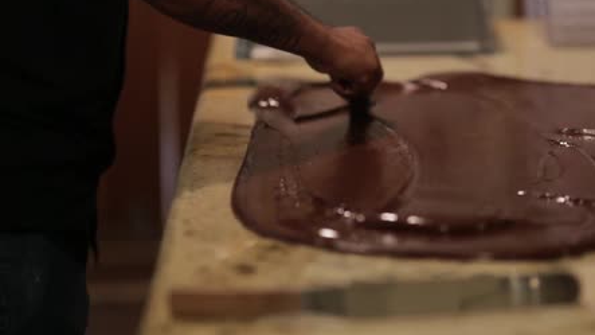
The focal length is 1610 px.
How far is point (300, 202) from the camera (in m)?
1.662
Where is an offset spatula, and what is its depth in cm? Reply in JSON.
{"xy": [380, 298], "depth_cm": 148.1}
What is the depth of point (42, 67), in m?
1.753
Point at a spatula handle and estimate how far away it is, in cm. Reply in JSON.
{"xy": [231, 304], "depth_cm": 146.1}
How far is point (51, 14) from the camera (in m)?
1.740
